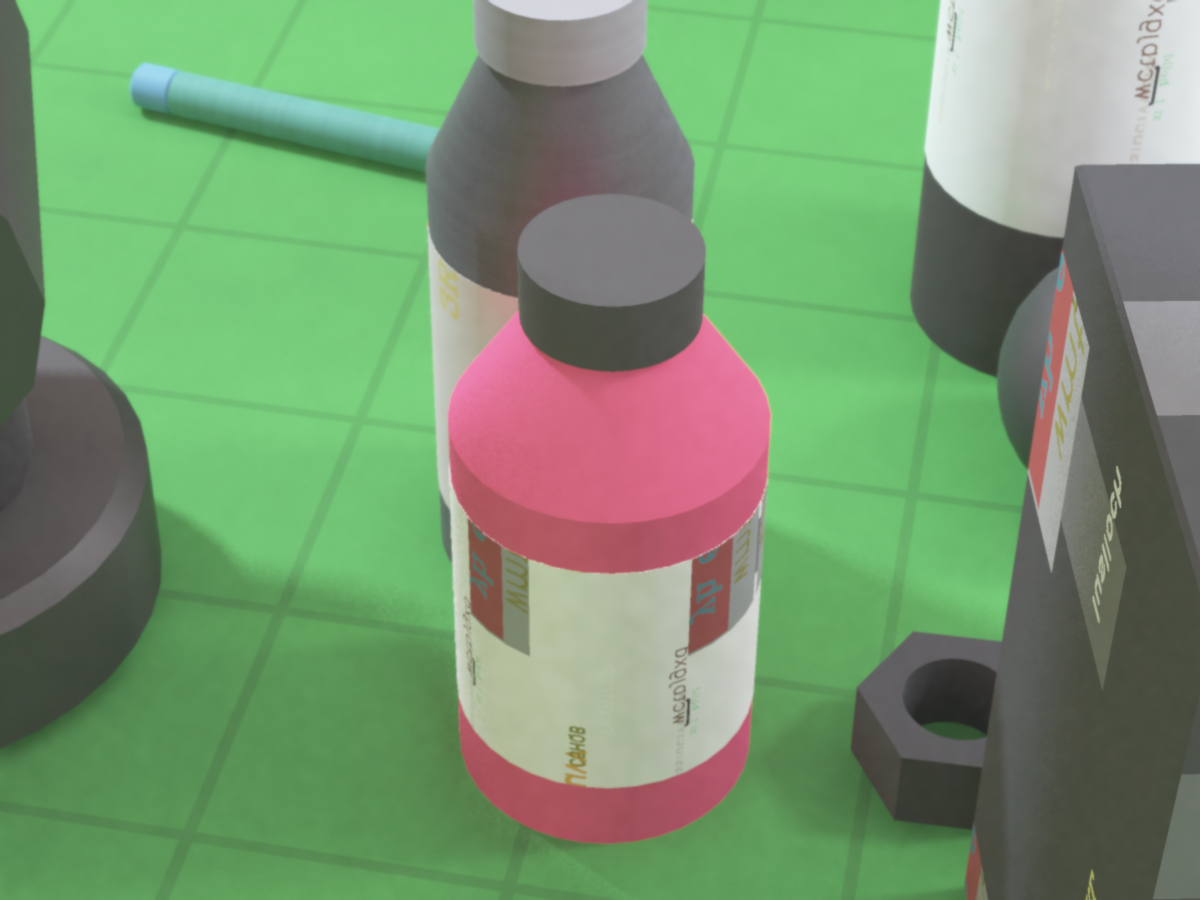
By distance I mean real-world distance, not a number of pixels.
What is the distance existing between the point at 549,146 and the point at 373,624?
0.111m

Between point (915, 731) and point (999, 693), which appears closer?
point (999, 693)

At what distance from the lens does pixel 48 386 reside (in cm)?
51.0

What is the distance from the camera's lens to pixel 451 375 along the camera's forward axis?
1.601ft

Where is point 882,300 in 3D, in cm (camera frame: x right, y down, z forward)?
(6.4, -3.4, 59.0)

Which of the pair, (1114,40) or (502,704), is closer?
(502,704)

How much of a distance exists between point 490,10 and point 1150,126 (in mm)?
154

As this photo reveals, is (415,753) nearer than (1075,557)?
No

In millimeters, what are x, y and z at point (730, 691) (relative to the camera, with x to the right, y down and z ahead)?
(23, 42, 459)

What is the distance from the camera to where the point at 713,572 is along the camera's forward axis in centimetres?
43.3

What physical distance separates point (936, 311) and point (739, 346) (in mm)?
44

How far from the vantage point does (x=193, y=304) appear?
0.587 m

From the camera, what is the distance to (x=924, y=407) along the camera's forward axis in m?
0.562

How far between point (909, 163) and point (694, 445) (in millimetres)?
230

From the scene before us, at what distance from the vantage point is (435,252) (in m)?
0.475

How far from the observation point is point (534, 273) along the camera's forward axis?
0.411 meters

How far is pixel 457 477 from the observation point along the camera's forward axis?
434mm
